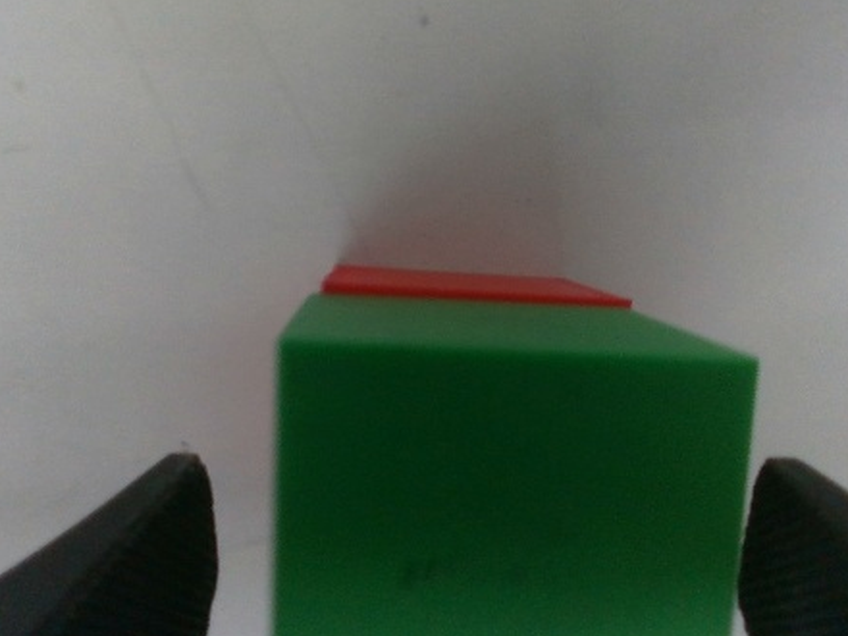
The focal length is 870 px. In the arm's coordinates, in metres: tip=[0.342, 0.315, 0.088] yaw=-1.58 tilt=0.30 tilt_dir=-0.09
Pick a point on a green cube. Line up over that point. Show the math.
Green cube: at (513, 463)
Going straight down, the gripper lands at: (474, 529)
Gap right in the picture ≈ 0.003 m
Gap up in the picture ≈ 0.013 m
Picture right, in the arm's axes = (cos(yaw), sin(yaw)) = (cos(-1.58), sin(-1.58)) = (-0.009, -1.000)
Picture up, in the arm's axes = (-sin(yaw), cos(yaw)) = (1.000, -0.009)
Move = gap right × picture right + gap up × picture up = 0.003 × (-0.009, -1.000) + 0.013 × (1.000, -0.009) = (0.013, -0.003) m
Goal = tip + move = (0.342, 0.315) + (0.013, -0.003) = (0.355, 0.312) m
Distance to move = √(0.013² + (-0.003)²) = 0.013 m
Lined up before moving (within 0.02 m)? 0.013 < 0.02, so yes
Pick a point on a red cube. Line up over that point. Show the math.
Red cube: at (473, 288)
Going straight down, the gripper lands at: (474, 529)
Gap right in the picture ≈ 0.004 m
Gap up in the picture ≈ 0.031 m
Picture right, in the arm's axes = (cos(yaw), sin(yaw)) = (cos(-1.58), sin(-1.58)) = (-0.009, -1.000)
Picture up, in the arm's axes = (-sin(yaw), cos(yaw)) = (1.000, -0.009)
Move = gap right × picture right + gap up × picture up = 0.004 × (-0.009, -1.000) + 0.031 × (1.000, -0.009) = (0.031, -0.004) m
Goal = tip + move = (0.342, 0.315) + (0.031, -0.004) = (0.373, 0.311) m
Distance to move = √(0.031² + (-0.004)²) = 0.031 m
Lined up before moving (within 0.02 m)? 0.031 ≥ 0.02, so no
